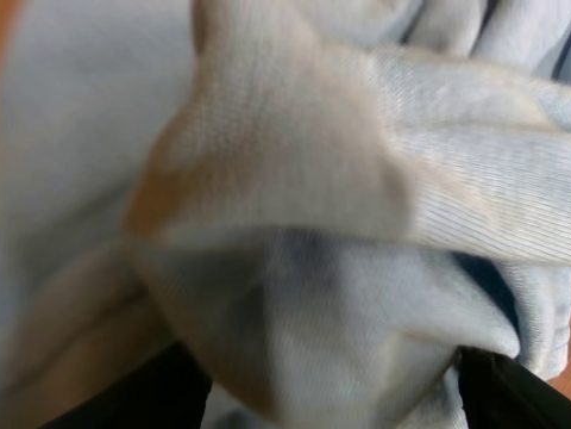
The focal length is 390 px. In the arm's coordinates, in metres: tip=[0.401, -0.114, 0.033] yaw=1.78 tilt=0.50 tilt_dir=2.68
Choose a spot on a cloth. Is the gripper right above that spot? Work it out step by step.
Cloth: at (401, 135)
Spot straight below the gripper: (336, 352)
Offset right in the image ~ 0.008 m
Offset up in the image ~ 0.051 m
Image right, in the arm's axes = (cos(yaw), sin(yaw)) = (cos(1.78), sin(1.78)) = (-0.208, 0.978)
Image up, in the arm's axes = (-sin(yaw), cos(yaw)) = (-0.978, -0.208)
Move = offset right * image right + offset up * image up = 0.008 * (-0.208, 0.978) + 0.051 * (-0.978, -0.208) = (-0.052, -0.003) m
New position = tip + move = (0.401, -0.114) + (-0.052, -0.003) = (0.349, -0.117) m
Distance to move = sqrt((-0.052)**2 + (-0.003)**2) = 0.052 m
Lined up (within 0.02 m)? 0.052 >= 0.02, so no
